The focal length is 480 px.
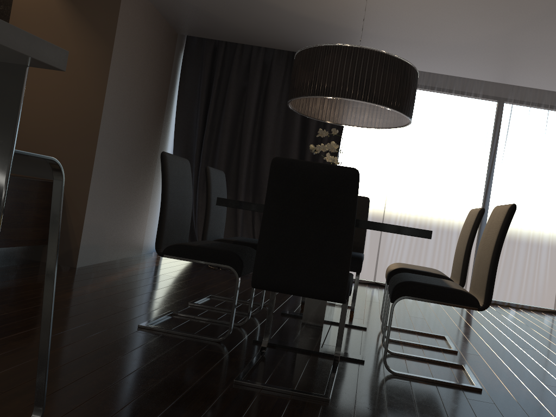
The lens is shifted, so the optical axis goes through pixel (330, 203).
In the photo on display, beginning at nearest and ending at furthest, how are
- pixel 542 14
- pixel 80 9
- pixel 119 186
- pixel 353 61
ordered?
pixel 353 61 < pixel 542 14 < pixel 80 9 < pixel 119 186

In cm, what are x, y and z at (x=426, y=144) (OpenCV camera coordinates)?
(116, -72, 576)

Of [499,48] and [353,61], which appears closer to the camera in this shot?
[353,61]

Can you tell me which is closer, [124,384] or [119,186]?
[124,384]

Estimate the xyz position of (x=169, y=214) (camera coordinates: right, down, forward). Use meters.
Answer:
(-0.89, 0.06, 2.64)

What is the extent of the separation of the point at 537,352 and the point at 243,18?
3878mm

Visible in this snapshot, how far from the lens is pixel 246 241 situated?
330 cm

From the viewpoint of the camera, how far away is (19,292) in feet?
9.55

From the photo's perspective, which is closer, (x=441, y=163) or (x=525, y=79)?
(x=525, y=79)

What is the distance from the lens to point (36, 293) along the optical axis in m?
2.95

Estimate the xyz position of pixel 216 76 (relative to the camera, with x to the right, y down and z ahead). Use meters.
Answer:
(-1.32, -1.48, 5.54)

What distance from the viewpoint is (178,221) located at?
9.07 ft

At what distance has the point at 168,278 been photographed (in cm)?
414

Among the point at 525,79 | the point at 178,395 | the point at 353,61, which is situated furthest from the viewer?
the point at 525,79

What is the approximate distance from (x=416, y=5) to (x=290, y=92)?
5.03ft

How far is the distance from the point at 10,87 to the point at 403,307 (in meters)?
4.00

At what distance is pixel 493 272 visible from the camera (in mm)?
2418

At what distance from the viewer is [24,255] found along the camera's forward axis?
12.4 feet

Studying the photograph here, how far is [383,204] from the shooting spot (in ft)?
18.9

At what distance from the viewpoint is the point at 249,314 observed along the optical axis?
9.53ft

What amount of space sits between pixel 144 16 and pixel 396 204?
334cm

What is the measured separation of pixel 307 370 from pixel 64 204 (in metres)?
2.82

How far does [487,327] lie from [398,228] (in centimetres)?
240
